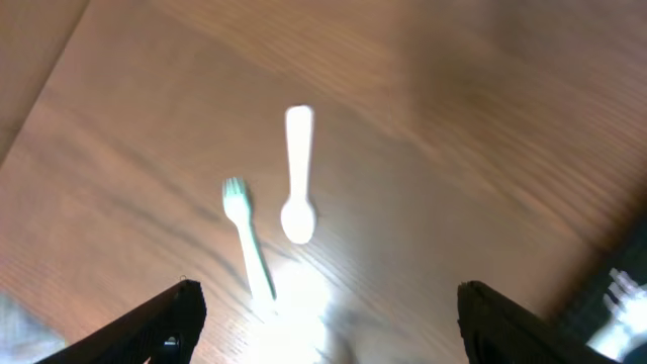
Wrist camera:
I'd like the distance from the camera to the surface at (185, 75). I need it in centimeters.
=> 42 cm
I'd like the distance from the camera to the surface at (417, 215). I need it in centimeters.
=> 37 cm
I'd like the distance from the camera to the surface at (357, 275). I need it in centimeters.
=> 38 cm
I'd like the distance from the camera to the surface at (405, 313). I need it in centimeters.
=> 37 cm
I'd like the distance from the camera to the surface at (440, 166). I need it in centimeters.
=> 37 cm
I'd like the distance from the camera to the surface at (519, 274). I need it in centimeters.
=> 35 cm
